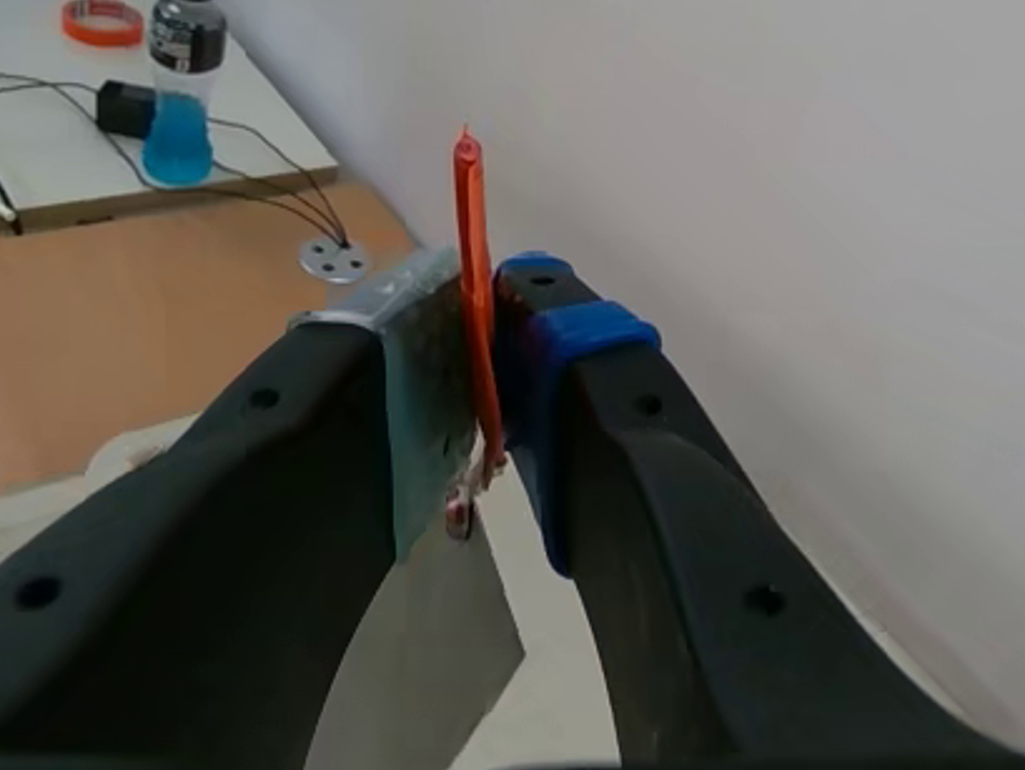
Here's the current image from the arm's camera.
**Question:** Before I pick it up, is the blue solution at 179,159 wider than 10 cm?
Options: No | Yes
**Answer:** No

